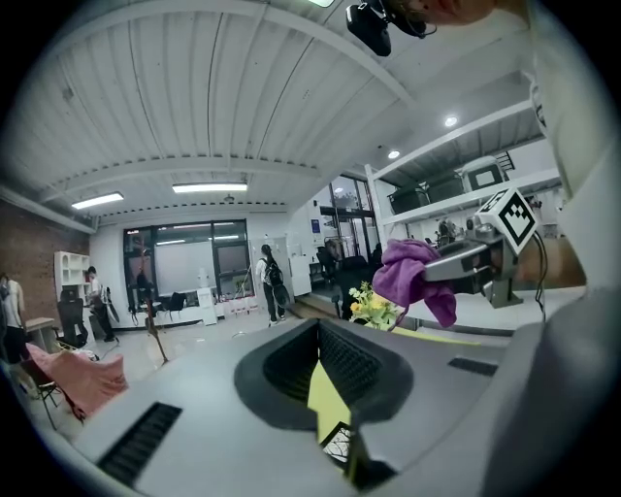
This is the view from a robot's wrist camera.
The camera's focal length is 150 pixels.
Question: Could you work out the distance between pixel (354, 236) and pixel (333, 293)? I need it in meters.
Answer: About 3.20 m.

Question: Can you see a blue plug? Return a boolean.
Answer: False

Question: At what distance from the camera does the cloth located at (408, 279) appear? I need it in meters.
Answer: About 0.17 m.

